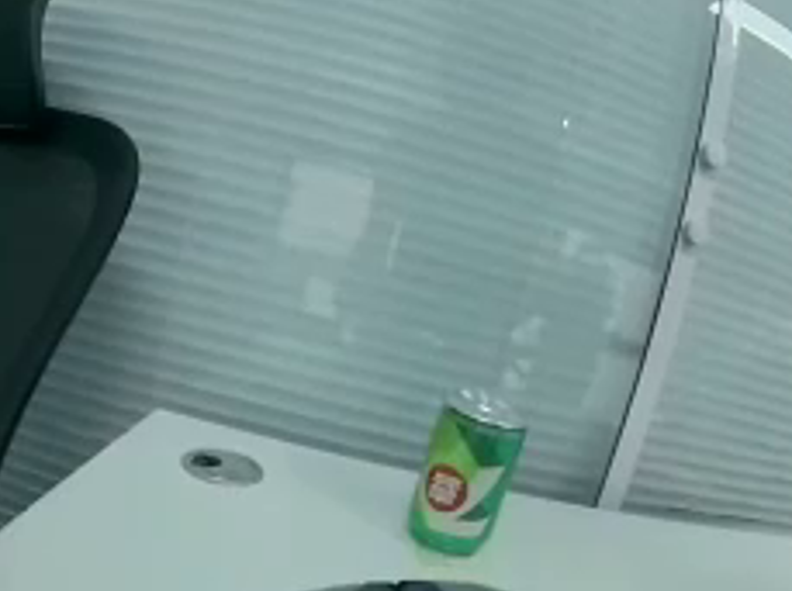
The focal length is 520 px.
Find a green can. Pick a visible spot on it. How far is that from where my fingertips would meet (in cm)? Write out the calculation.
Where the fingertips would meet: at (439, 575), depth ≈ 11.0 cm
Green can: at (475, 454), depth ≈ 34.9 cm
Ahead = object depth - fingertip depth = 34.9 - 11.0 = 23.9 cm
Right of the fingertips ≈ 4.1 cm
Down from the fingertips ≈ 2.8 cm
Straight-line distance = sqrt(ahead^2 + right^2 + down^2) = sqrt(23.9^2 + 4.1^2 + 2.8^2) = 24.4 cm
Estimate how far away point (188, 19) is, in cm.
49.6
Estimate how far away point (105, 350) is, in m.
0.54
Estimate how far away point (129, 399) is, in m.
0.55
